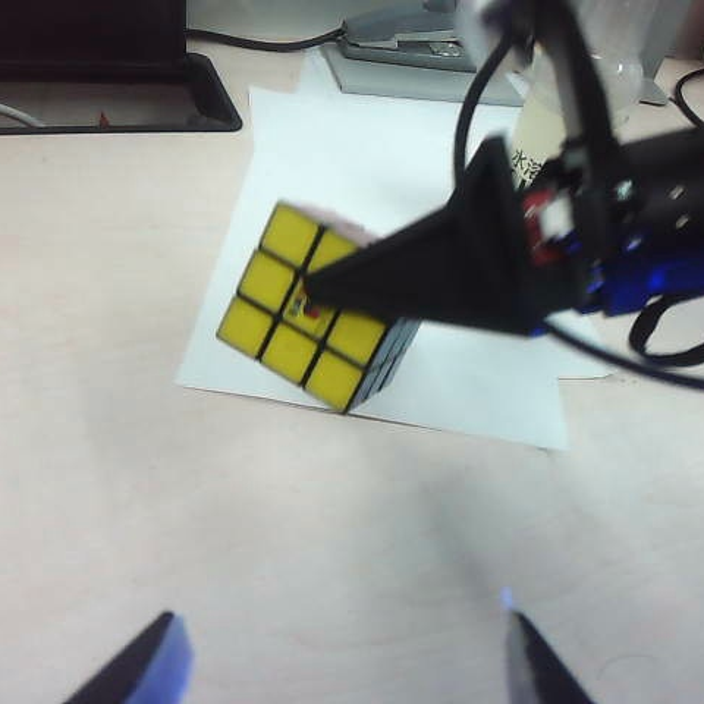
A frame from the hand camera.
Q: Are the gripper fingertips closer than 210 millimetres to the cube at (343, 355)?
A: yep
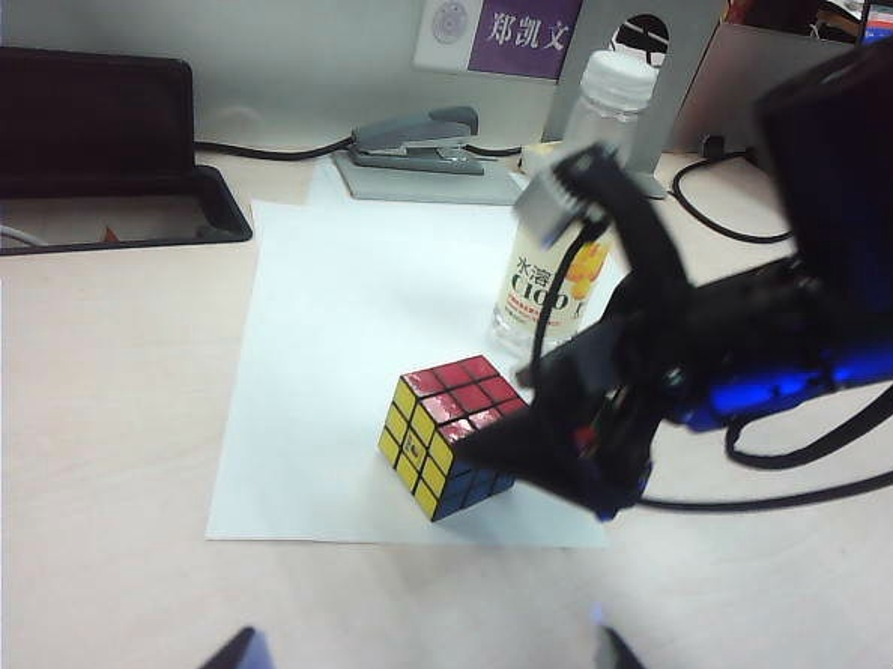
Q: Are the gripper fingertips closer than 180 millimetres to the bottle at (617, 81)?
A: nope
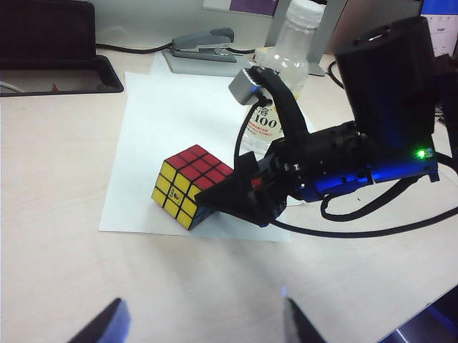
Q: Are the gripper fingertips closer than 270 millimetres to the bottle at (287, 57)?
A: nope
